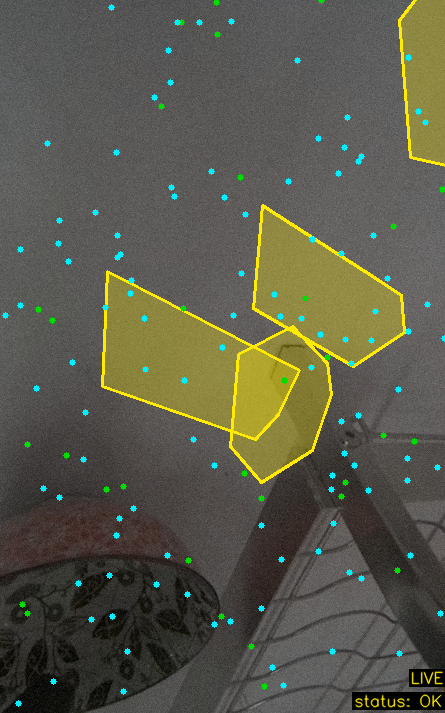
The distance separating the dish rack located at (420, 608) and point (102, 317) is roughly 14cm.
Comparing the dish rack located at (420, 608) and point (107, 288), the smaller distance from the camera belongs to the dish rack located at (420, 608).
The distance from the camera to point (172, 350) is 24cm.
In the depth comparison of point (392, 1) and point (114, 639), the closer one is point (392, 1).
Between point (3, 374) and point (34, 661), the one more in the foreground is point (3, 374).
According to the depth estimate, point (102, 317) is 22cm from the camera.
